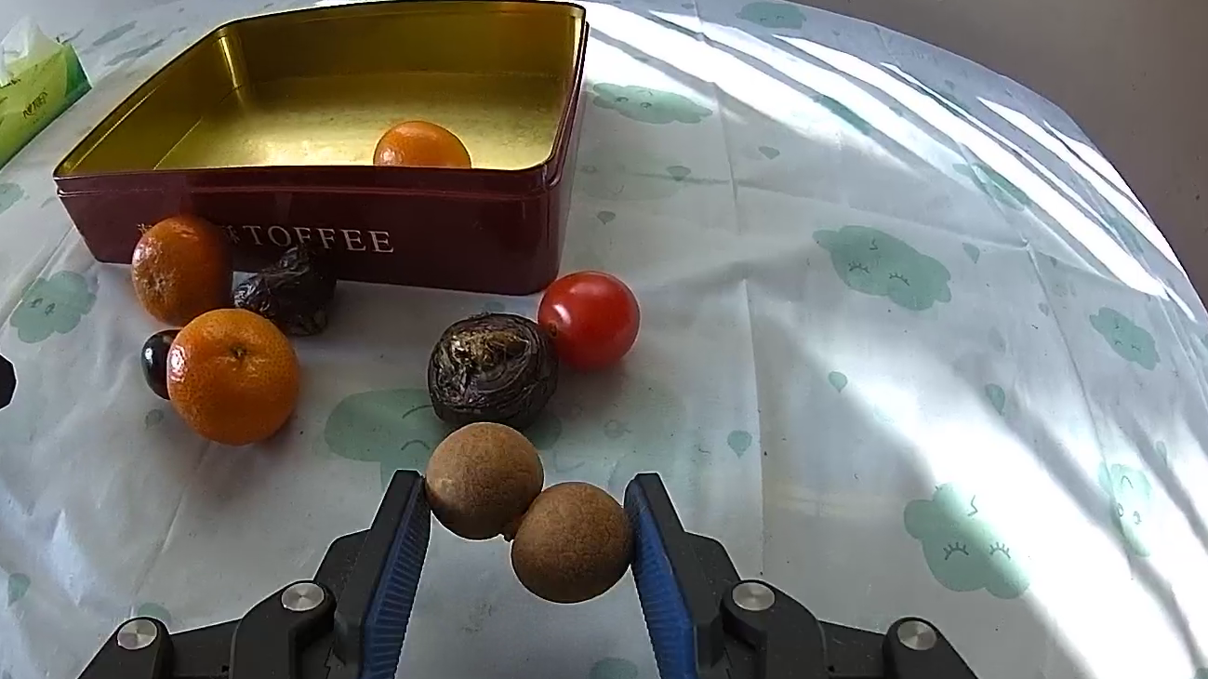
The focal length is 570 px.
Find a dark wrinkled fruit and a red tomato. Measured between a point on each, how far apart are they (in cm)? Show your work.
Dark wrinkled fruit: pixel (494, 366), depth ≈ 15.4 cm
Red tomato: pixel (587, 312), depth ≈ 16.5 cm
Difference in the image plane ≈ 3.0 cm
Depth difference = 16.5 − 15.4 = 1.1 cm
Total distance = √(difference in the image plane² + depth difference²) = √(3.0² + 1.1²) = 3.2 cm
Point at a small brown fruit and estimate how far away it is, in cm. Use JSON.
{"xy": [572, 543], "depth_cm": 10.0}
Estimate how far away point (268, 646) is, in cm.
6.3
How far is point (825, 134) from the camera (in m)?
0.280
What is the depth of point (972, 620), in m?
0.118
